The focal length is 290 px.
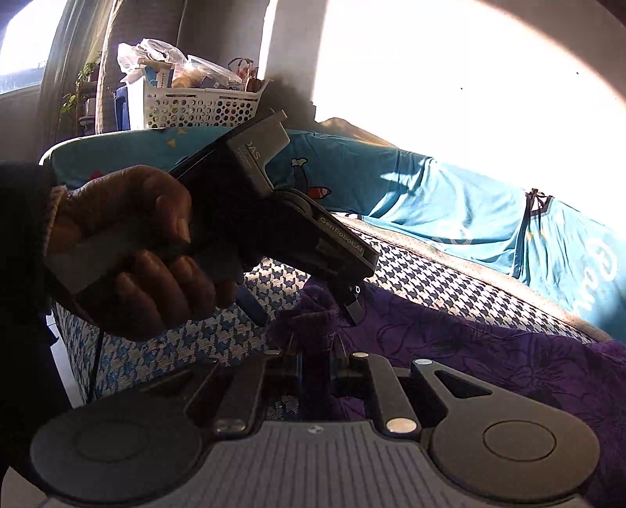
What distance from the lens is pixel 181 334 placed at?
26.3cm

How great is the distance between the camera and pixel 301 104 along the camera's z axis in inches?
30.16

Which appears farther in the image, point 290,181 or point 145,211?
point 290,181

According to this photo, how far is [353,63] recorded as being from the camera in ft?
2.033

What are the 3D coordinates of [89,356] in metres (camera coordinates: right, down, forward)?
(-0.228, 0.087, 0.222)

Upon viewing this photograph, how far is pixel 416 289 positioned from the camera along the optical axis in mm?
394

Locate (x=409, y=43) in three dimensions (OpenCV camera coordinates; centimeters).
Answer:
(22.5, -53.8, 50.8)

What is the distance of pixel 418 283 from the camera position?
0.409m

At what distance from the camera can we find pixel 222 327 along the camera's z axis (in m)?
0.284

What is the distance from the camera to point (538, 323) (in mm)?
337

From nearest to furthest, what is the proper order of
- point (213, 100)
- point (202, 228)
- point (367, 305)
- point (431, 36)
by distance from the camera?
point (202, 228) < point (367, 305) < point (431, 36) < point (213, 100)

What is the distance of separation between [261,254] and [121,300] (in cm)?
10.9

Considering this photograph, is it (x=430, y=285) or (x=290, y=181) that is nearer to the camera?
(x=430, y=285)

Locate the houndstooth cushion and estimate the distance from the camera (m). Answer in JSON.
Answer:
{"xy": [411, 269], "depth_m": 0.446}

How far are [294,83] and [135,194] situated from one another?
0.818 metres

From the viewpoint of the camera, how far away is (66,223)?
4.32 inches

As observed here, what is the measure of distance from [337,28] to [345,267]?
2.587ft

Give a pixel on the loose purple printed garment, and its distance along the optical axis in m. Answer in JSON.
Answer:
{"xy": [489, 351], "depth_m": 0.265}

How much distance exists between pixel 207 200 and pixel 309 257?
0.260 ft
